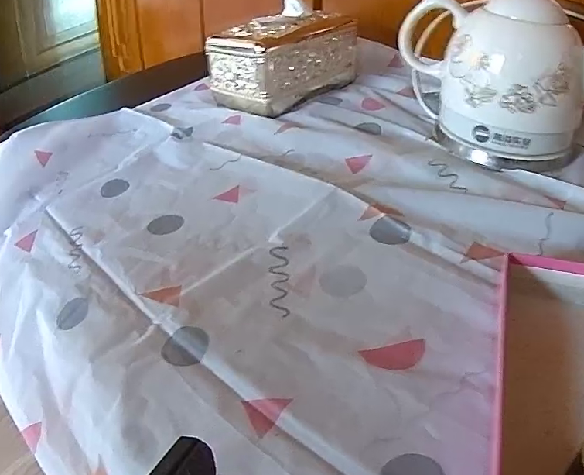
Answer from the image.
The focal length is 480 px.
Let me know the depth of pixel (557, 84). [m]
0.364 m.

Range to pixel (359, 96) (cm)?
58.0 cm.

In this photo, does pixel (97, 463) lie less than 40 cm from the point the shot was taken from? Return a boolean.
True

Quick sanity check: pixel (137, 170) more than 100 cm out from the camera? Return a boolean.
False

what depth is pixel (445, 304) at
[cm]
28.2 cm.

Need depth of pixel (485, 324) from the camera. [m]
0.265 m.

